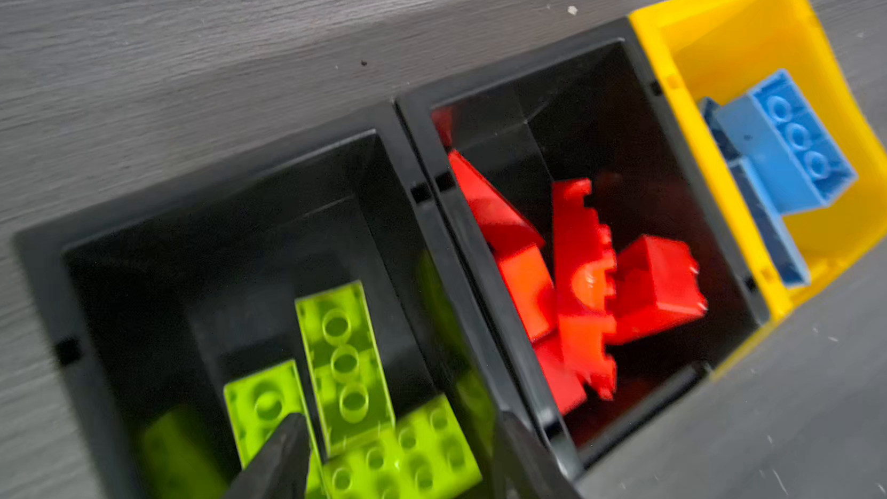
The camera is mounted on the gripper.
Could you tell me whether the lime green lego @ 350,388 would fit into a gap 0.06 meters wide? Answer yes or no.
Yes.
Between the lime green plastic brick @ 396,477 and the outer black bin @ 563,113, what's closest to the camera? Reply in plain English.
That would be the lime green plastic brick.
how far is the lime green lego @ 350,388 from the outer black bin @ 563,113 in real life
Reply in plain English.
Around 0.173 meters.
